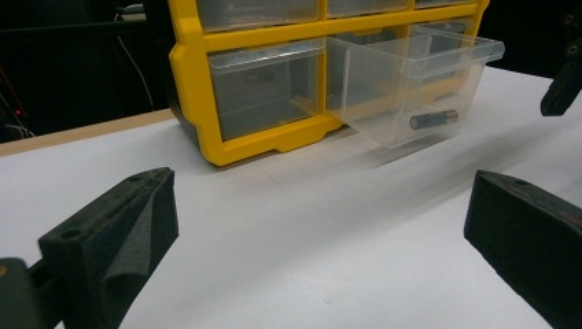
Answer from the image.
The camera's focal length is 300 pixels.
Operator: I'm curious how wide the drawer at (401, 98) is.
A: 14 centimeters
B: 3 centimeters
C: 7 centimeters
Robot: A: 14 centimeters
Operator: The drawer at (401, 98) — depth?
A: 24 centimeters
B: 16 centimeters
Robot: A: 24 centimeters
